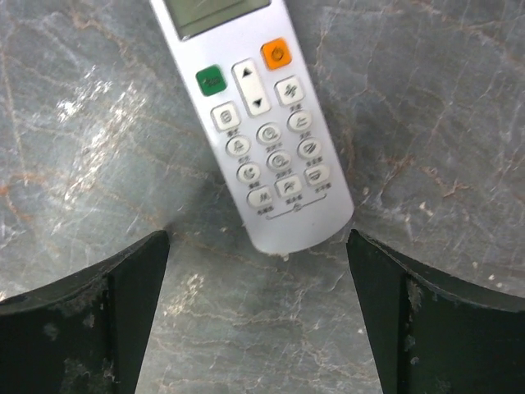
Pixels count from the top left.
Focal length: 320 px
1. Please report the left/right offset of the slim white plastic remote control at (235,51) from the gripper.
0.7 cm left.
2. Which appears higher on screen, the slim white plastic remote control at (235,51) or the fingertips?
The slim white plastic remote control at (235,51).
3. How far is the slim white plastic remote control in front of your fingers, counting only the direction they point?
Roughly 3.8 cm.
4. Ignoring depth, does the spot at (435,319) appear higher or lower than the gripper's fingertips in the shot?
Lower.
